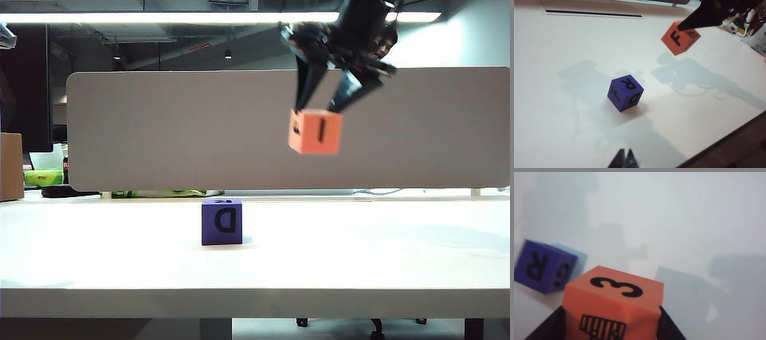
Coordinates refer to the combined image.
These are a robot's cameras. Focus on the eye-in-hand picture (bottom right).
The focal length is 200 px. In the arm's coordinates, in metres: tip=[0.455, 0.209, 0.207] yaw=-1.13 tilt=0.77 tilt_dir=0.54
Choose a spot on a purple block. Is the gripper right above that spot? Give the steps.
Purple block: pixel (545, 266)
Where the gripper would land: (612, 313)
Offset right in the picture ≈ -0.103 m
Offset up in the picture ≈ 0.030 m
Picture right, in the arm's axes = (cos(yaw), sin(yaw)) = (cos(-1.13), sin(-1.13)) = (0.427, -0.904)
Picture up, in the arm's axes = (-sin(yaw), cos(yaw)) = (0.904, 0.427)
Move = offset right × picture right + offset up × picture up = -0.103 × (0.427, -0.904) + 0.030 × (0.904, 0.427) = (-0.017, 0.106) m
New position = tip + move = (0.455, 0.209) + (-0.017, 0.106) = (0.438, 0.315) m
Length of the move = √((-0.017)² + 0.106²) = 0.107 m
Lined up (within 0.02 m)? 0.107 ≥ 0.02, so no
